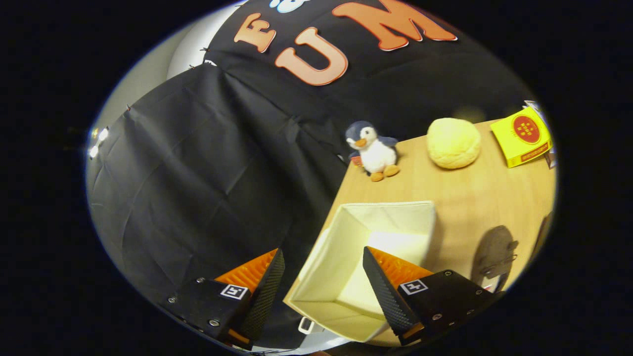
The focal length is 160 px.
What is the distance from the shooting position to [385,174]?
51.2cm

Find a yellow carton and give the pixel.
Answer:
(521,135)

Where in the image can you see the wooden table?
[474, 198]

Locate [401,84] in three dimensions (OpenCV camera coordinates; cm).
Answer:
(29.7, -42.2, 43.6)

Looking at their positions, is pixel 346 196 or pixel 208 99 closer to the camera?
pixel 346 196

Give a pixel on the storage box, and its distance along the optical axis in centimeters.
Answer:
(346,282), 31.9 centimeters

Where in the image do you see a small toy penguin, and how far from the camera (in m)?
[373, 151], 0.496 m

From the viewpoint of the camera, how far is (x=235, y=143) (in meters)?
0.749

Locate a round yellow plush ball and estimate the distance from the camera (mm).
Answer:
(454, 144), 285 mm

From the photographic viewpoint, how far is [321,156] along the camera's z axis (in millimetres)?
974

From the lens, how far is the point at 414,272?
83 mm

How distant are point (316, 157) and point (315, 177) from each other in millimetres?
142

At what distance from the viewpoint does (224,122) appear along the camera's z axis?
29.01 inches

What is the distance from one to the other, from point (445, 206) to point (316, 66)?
0.764 metres

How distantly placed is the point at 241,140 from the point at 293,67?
0.513 meters

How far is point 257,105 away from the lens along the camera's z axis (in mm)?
820

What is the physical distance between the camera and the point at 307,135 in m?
0.927

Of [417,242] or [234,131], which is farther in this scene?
[234,131]

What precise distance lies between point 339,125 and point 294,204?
0.556 m

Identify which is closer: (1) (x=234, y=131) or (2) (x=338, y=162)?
(1) (x=234, y=131)

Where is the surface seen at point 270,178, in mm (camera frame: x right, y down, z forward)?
(-266, -34, 820)

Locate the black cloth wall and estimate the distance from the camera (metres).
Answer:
(198,173), 0.603 metres

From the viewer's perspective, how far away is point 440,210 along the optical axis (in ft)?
1.041
